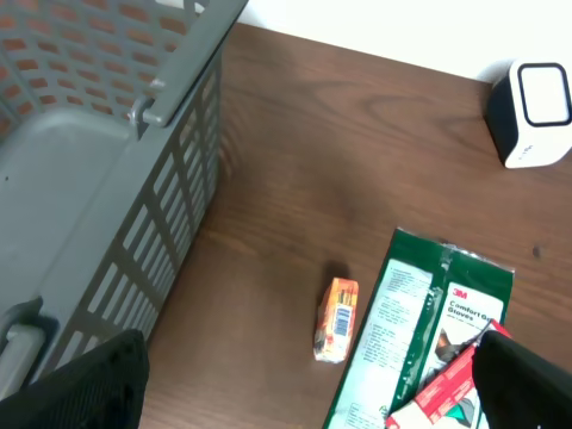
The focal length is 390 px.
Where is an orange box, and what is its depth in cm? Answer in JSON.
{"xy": [335, 325], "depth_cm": 36.0}
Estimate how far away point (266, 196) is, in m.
0.468
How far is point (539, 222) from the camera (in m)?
0.498
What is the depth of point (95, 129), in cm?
44.7
